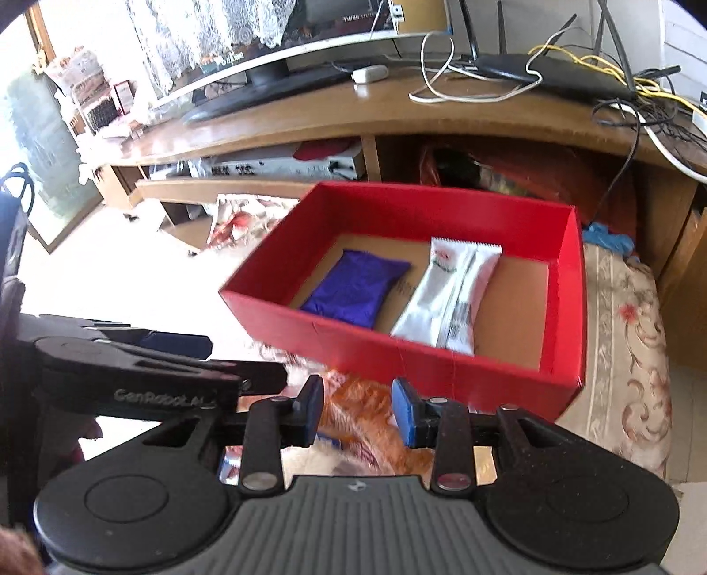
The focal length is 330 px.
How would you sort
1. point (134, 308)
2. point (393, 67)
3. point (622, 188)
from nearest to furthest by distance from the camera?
point (622, 188), point (393, 67), point (134, 308)

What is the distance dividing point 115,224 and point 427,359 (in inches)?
78.14

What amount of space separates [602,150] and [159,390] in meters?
0.38

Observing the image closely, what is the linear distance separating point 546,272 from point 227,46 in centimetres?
72.4

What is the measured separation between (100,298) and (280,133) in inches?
49.45

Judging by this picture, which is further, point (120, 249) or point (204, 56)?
point (120, 249)

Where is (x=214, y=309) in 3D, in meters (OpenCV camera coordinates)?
(-0.164, 0.003, 0.356)

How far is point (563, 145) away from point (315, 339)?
40.1 centimetres

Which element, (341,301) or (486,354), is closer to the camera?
(486,354)

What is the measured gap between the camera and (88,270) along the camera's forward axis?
1.29 meters

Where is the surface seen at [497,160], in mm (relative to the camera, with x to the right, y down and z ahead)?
(177, -184, 359)

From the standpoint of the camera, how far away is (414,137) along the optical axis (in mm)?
396

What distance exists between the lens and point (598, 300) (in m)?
0.25

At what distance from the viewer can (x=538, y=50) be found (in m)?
0.34

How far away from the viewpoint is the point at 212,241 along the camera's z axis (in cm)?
45.1

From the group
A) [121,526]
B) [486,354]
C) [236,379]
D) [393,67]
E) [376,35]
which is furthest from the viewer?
[393,67]

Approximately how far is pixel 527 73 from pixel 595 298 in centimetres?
29.4

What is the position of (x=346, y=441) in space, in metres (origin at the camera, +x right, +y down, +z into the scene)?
(-0.007, 0.091, 0.211)

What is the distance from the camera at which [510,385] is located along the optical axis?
0.18m

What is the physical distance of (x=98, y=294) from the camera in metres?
1.11

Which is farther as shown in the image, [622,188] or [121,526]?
[622,188]

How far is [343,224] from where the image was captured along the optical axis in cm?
38.8

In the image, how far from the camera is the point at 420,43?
54.1 centimetres
